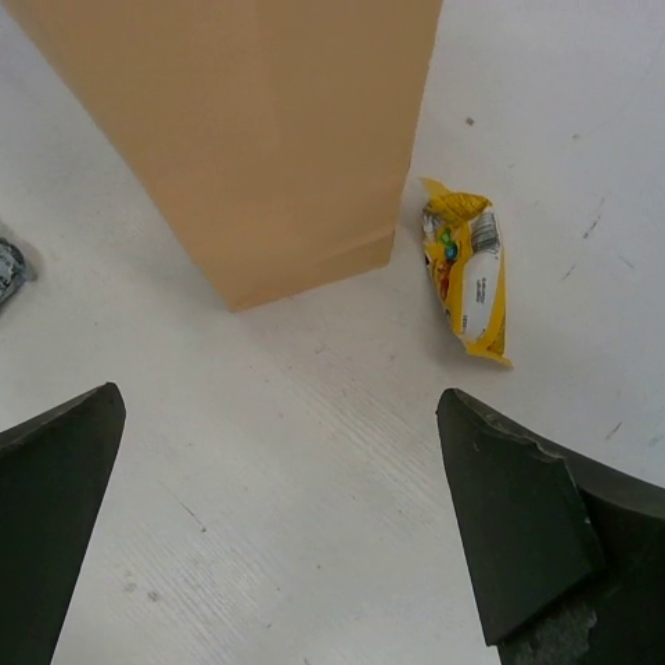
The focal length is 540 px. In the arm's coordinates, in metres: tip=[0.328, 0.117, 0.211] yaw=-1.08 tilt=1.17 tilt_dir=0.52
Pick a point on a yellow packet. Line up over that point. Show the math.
Yellow packet: pixel (463, 241)
Where the gripper would land: (308, 454)
Gap right in the picture ≈ 0.097 m
Gap up in the picture ≈ 0.128 m
Picture right, in the arm's axes = (cos(yaw), sin(yaw)) = (cos(-1.08), sin(-1.08)) = (0.471, -0.882)
Picture up, in the arm's axes = (-sin(yaw), cos(yaw)) = (0.882, 0.471)
Move = gap right · picture right + gap up · picture up = 0.097 · (0.471, -0.882) + 0.128 · (0.882, 0.471) = (0.159, -0.025) m
New position = tip + move = (0.328, 0.117) + (0.159, -0.025) = (0.487, 0.092) m
Distance to move = √(0.159² + (-0.025)²) = 0.161 m
Already lined up (within 0.02 m)? 0.161 ≥ 0.02, so no
